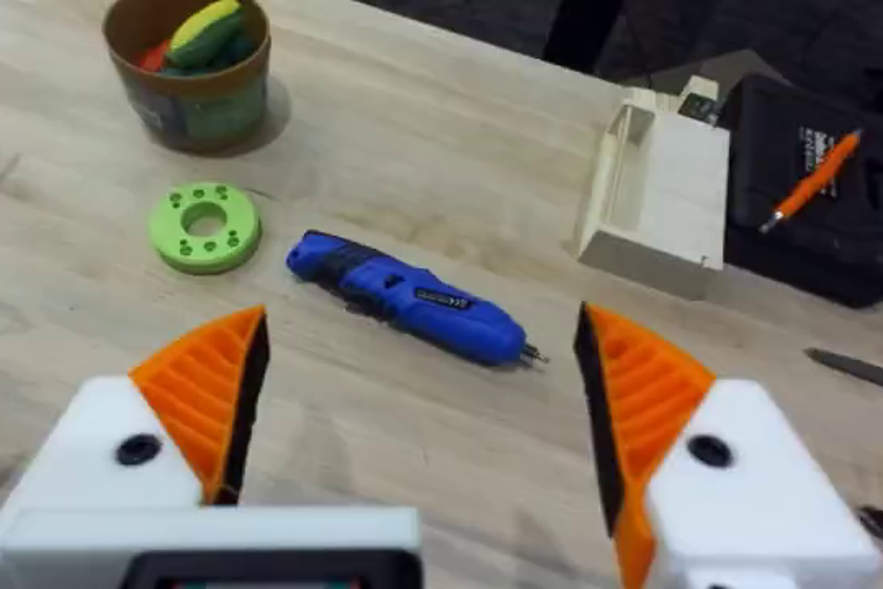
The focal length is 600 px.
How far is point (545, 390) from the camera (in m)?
0.490
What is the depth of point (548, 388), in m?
0.491
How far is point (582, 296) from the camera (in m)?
0.542
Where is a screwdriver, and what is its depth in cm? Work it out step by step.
Location: (411, 298)
Endpoints: (292, 247), (539, 355)
Size in the image = √((539 − 292)² + (355 − 247)²) = 270 px
Physical size ≈ 22.2 cm
Depth = focal length × physical size ÷ size in the image = 600 × 22.2 ÷ 270 = 49.3 cm
